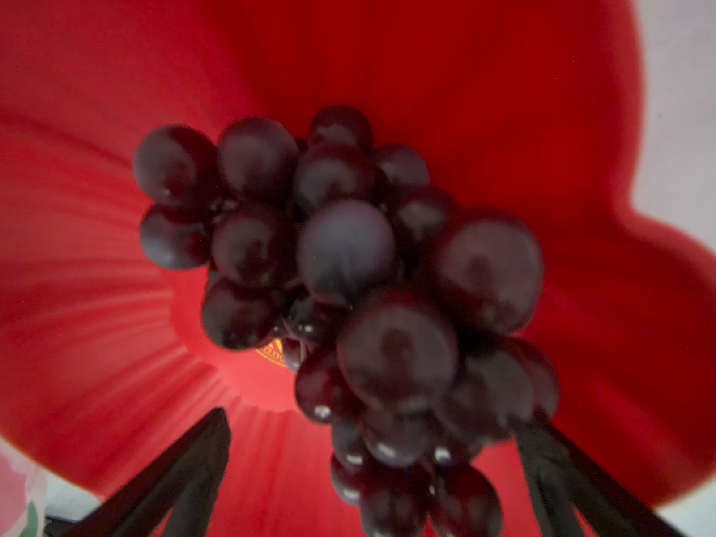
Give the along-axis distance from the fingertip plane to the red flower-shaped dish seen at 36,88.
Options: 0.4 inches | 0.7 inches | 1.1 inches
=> 1.1 inches
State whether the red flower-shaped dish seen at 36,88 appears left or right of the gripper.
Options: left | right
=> left
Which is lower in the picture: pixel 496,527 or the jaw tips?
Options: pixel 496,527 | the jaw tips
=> pixel 496,527
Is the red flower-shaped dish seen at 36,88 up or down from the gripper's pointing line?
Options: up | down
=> up
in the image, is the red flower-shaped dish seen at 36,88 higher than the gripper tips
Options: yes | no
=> yes
